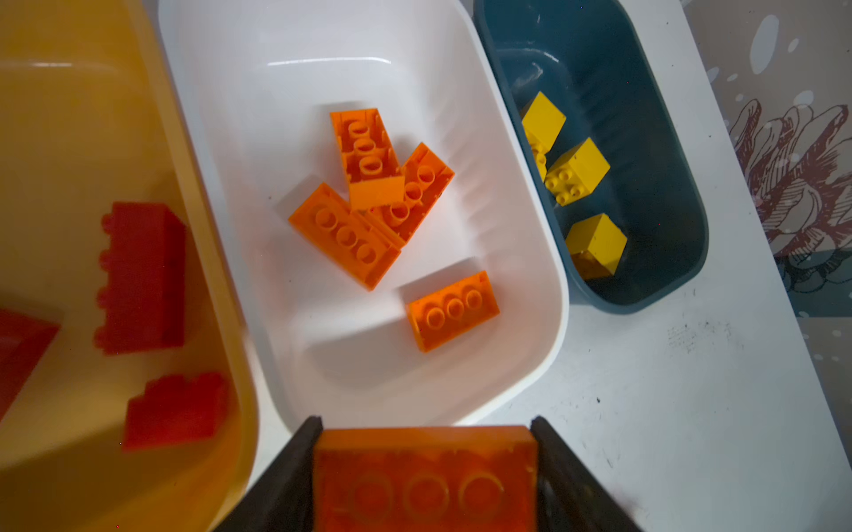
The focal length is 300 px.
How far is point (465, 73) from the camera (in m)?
0.197
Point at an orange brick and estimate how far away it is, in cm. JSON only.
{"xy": [424, 479], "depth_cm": 7.7}
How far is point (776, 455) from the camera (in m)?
0.327
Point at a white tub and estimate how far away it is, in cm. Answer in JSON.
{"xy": [548, 276], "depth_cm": 18.2}
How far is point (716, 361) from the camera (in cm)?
32.0
